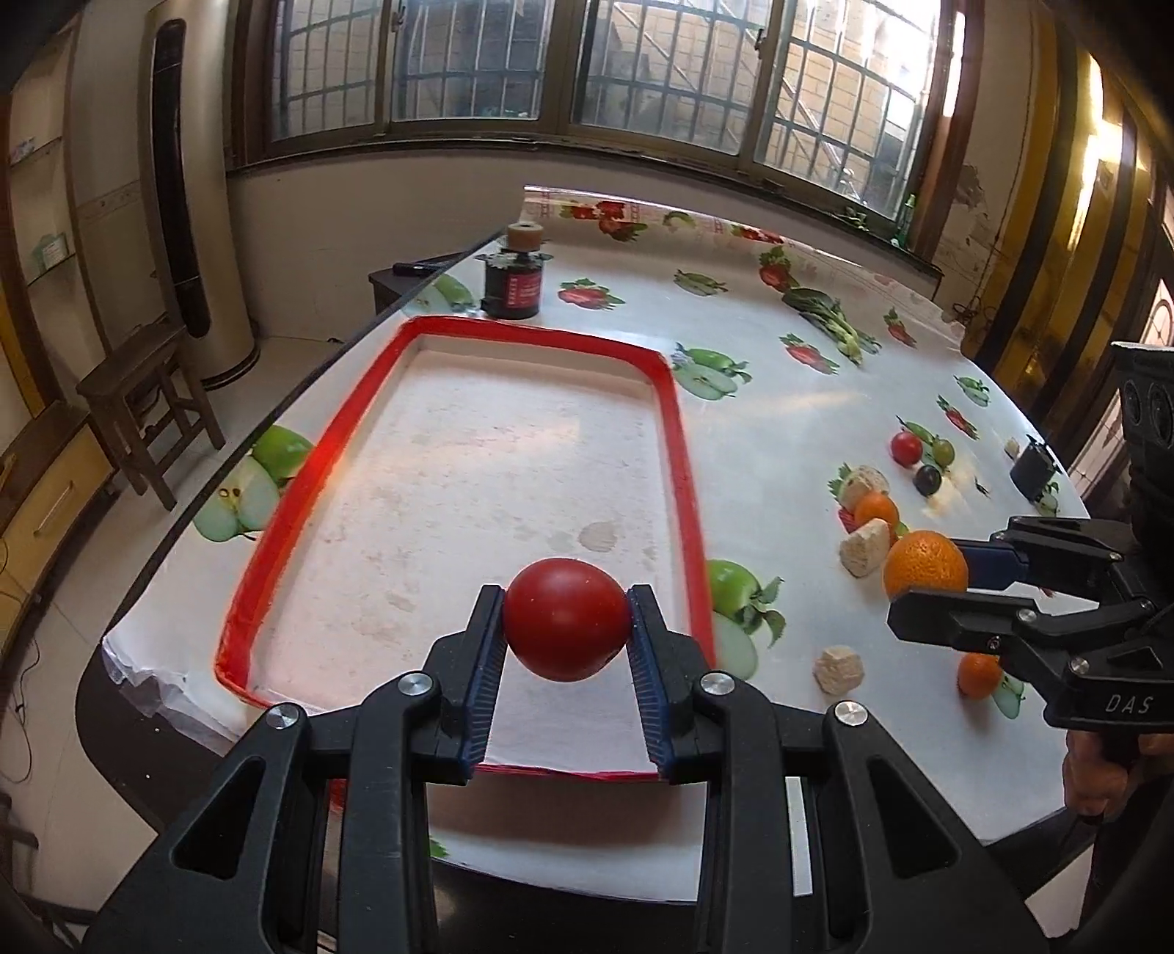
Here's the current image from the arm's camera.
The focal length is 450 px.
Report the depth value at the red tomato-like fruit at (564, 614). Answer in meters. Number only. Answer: 0.102
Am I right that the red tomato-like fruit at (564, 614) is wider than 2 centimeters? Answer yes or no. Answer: yes
